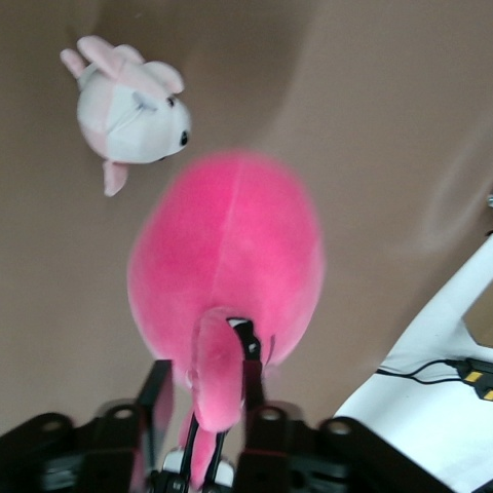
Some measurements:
How far are you from the pink toy at (227, 251)? Measure from the fingertips.
Answer:
approx. 0.071 m
